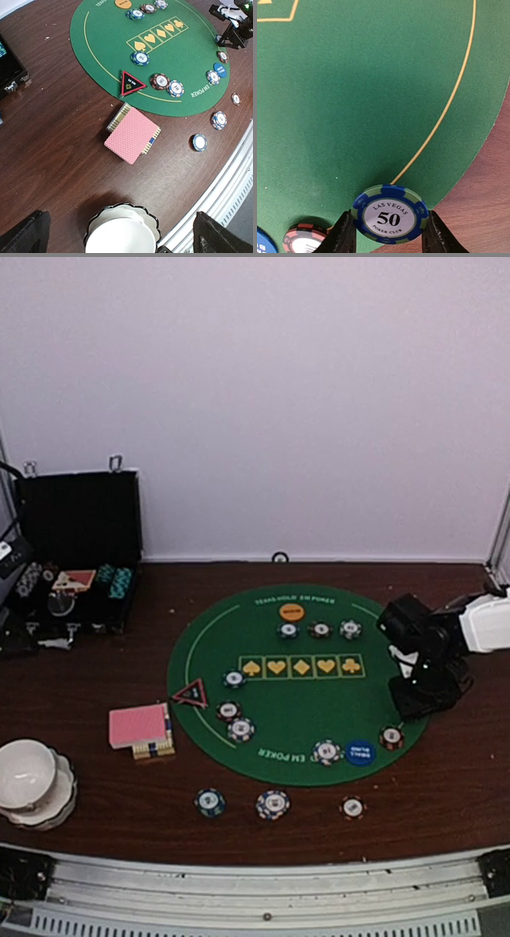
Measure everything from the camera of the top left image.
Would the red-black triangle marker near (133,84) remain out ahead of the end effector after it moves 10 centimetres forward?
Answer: Yes.
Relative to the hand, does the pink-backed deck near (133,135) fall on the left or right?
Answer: The answer is right.
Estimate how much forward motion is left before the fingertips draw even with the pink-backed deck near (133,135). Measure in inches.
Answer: 9.0 inches more.
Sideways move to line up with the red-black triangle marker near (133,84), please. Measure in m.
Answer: Approximately 0.028 metres right.
